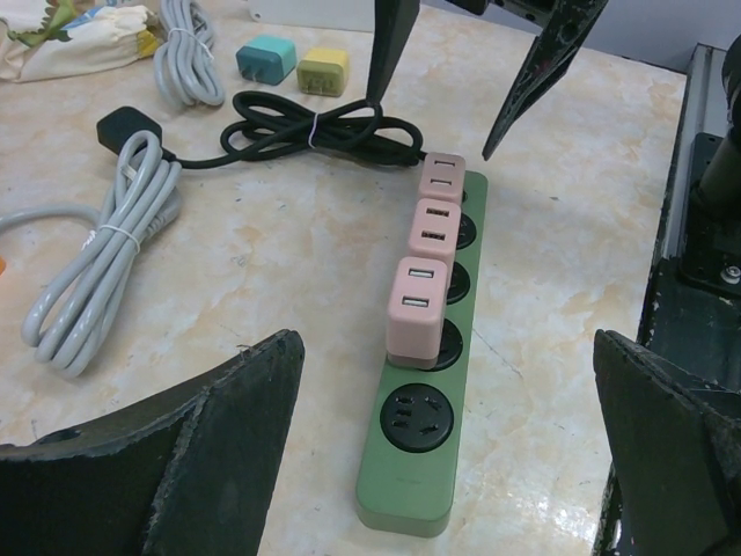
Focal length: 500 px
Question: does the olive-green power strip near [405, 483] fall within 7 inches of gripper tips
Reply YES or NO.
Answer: YES.

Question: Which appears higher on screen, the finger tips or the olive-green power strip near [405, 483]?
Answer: The finger tips.

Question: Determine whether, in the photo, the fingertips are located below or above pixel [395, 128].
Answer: Below.

